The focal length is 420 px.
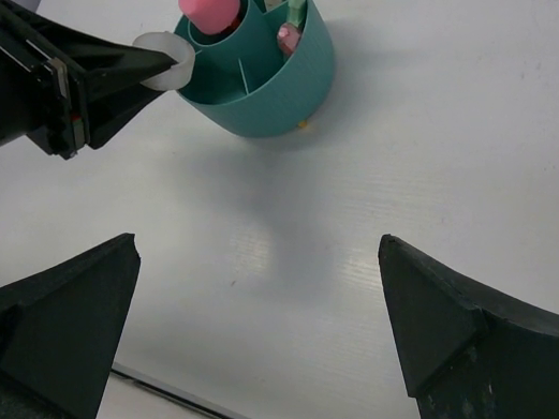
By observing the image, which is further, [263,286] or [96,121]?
[263,286]

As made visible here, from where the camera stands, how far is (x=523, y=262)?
0.31 m

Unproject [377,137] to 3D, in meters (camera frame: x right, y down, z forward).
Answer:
(0.089, -0.066, 0.385)

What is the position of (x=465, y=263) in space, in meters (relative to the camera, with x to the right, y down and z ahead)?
(0.143, 0.041, 0.327)

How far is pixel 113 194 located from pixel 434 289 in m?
0.48

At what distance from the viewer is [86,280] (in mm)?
110

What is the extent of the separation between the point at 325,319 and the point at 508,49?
10.95 inches

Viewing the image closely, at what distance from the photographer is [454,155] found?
35.1 centimetres

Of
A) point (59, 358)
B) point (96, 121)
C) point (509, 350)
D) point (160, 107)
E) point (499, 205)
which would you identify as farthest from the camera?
point (160, 107)

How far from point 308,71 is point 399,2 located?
14.1 cm

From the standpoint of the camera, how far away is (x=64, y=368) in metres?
0.10

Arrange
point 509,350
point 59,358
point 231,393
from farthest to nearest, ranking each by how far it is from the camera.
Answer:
point 231,393 > point 59,358 > point 509,350

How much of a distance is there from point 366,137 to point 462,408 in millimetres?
325

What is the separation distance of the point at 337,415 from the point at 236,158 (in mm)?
261

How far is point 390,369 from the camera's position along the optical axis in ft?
1.08

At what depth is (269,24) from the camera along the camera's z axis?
1.182ft

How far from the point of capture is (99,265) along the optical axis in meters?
0.12

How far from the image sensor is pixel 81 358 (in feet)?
0.35

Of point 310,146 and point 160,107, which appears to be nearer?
point 310,146

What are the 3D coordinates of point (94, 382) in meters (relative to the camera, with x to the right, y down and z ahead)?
(-0.051, 0.048, 0.116)

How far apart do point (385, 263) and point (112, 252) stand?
8.8 centimetres

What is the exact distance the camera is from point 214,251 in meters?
0.43

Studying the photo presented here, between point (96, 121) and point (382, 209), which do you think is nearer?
point (96, 121)
